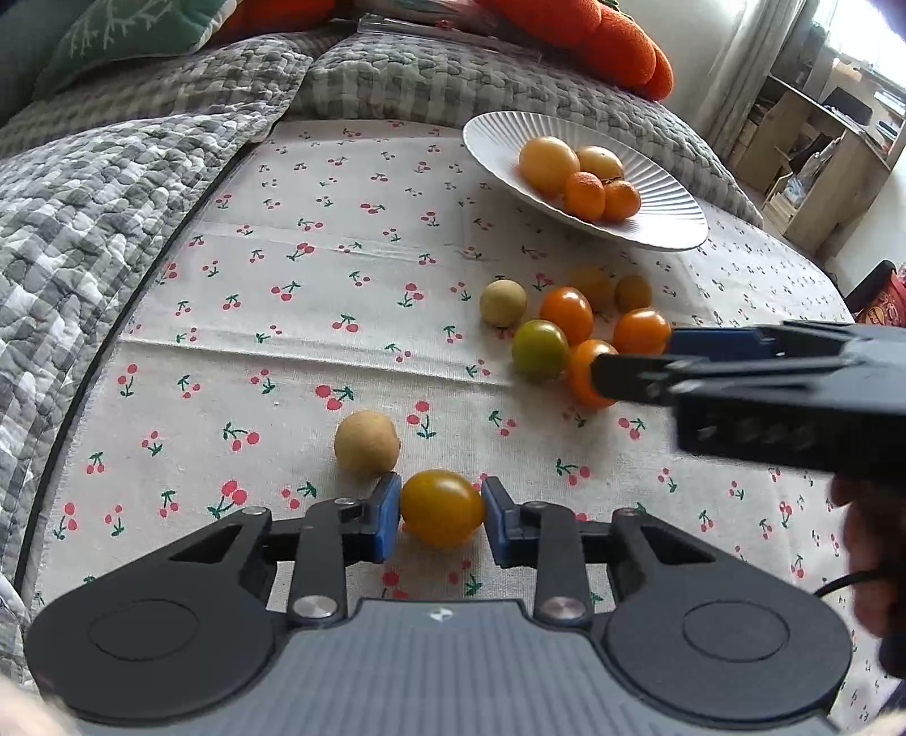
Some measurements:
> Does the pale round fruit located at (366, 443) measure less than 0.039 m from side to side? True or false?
true
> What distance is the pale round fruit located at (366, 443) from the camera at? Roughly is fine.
0.16 m
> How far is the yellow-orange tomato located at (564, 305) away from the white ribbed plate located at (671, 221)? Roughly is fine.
0.17 m
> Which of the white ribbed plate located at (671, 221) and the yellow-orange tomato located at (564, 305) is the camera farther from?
the white ribbed plate
